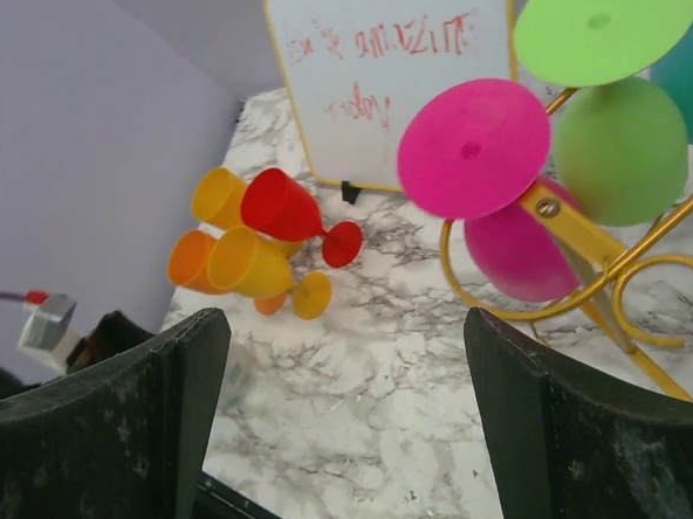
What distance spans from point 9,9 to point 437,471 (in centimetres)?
90.5

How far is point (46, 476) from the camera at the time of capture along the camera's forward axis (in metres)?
0.066

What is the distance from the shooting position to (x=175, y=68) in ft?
3.073

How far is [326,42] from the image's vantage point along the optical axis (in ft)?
1.931

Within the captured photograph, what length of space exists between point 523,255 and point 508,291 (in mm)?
51

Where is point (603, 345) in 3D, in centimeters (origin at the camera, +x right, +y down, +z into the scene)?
(26.0, 8.7, 45.2)

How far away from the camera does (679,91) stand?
0.936ft

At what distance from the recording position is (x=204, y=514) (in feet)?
2.225

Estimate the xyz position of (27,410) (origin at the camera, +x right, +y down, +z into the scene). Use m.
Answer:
(-0.048, 0.023, 0.070)

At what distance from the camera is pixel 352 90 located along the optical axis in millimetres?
602

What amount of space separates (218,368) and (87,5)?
2.997 feet

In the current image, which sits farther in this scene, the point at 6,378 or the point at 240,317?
the point at 240,317

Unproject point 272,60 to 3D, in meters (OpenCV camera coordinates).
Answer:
(-0.143, -0.385, 0.884)

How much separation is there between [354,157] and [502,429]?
59.0cm

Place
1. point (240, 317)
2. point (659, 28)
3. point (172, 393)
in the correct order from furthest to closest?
point (240, 317), point (659, 28), point (172, 393)

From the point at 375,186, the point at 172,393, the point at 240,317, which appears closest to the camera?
the point at 172,393

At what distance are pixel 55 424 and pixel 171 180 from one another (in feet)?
3.110

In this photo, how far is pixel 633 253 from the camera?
0.166 m

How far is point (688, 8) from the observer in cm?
17.5

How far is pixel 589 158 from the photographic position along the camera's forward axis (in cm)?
28.3

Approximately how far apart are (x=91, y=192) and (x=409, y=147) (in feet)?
2.524

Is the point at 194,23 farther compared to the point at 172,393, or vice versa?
the point at 194,23
